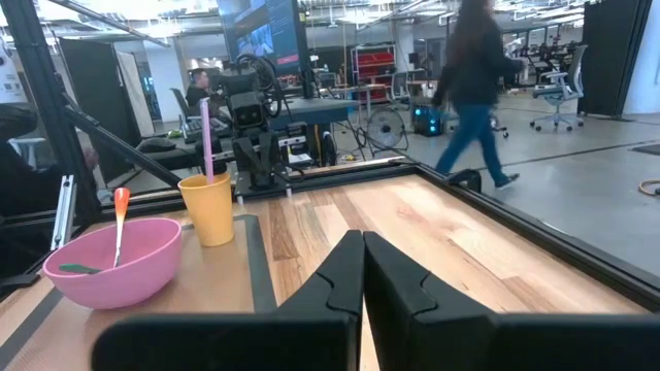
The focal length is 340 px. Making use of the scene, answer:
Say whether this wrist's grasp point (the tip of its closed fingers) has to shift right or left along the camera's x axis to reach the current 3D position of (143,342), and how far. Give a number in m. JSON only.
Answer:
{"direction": "left", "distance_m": 0.030}

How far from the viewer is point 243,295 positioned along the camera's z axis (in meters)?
0.40

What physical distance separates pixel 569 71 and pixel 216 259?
5855 mm

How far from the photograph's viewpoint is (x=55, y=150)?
62.3cm

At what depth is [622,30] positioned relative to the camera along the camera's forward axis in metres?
4.32

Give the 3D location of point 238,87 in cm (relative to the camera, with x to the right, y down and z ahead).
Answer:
(-15.7, -17.1, 56.7)

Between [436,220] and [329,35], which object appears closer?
[436,220]

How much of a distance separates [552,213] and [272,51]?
2.30 m

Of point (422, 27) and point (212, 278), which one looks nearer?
point (212, 278)

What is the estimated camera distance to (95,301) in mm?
363

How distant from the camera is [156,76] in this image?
4.32m

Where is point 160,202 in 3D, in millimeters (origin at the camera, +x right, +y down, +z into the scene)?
(-376, 33, 732)

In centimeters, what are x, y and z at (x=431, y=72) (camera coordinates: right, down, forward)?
(155.2, -176.6, 511.8)

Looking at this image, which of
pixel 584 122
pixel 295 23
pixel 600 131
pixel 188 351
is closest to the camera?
pixel 188 351

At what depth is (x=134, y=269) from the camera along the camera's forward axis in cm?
36.2

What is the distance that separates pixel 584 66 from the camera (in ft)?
15.60

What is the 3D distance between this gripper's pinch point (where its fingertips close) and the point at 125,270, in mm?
345

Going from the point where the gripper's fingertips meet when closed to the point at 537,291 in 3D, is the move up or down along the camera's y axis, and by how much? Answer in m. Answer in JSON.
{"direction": "down", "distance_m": 0.094}

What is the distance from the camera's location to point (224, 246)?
0.53 m

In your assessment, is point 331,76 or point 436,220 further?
point 331,76

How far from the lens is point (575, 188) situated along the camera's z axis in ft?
9.08

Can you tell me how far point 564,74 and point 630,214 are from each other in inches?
135.28

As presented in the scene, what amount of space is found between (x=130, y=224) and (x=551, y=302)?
0.53 metres

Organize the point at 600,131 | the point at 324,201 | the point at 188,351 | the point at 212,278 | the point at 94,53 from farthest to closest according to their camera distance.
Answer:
the point at 600,131
the point at 94,53
the point at 324,201
the point at 212,278
the point at 188,351

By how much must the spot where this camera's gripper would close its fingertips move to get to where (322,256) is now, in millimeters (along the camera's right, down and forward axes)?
(-23, 80, 368)

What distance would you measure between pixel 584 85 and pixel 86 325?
617.4cm

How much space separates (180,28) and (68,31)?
51.69 inches
